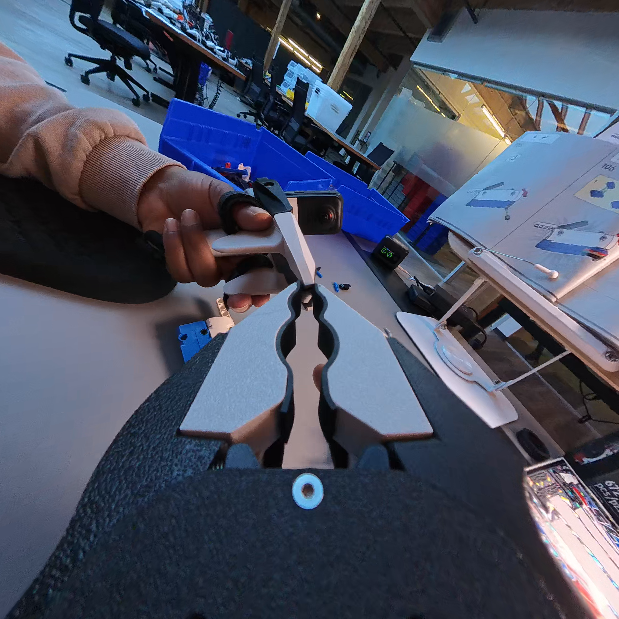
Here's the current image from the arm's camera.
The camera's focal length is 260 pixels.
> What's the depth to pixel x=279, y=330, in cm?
approx. 9.7 centimeters
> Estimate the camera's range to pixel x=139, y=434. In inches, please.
approx. 2.5 inches
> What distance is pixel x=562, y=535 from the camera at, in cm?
approx. 26.9 centimeters
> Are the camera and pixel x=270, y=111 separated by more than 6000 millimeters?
no
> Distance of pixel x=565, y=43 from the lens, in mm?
approx. 3128 millimeters
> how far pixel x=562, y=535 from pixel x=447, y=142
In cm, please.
approx. 553.4 centimeters
